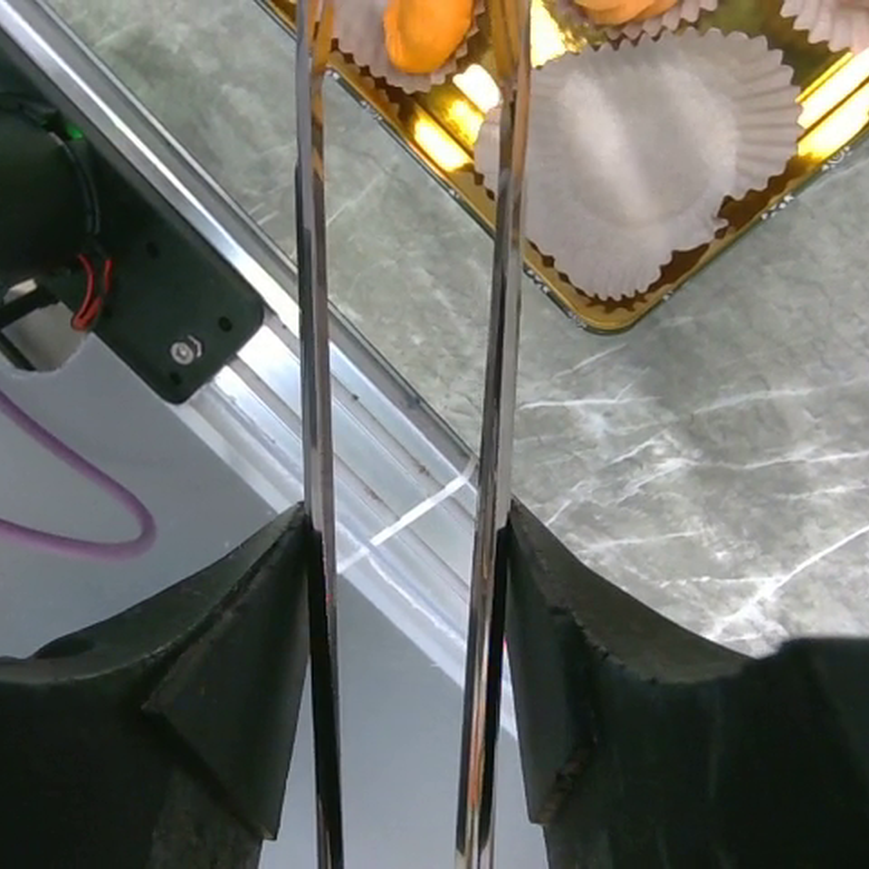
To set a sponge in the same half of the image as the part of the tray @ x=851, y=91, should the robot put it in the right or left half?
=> Right.
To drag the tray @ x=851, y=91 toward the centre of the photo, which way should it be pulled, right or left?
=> Left.
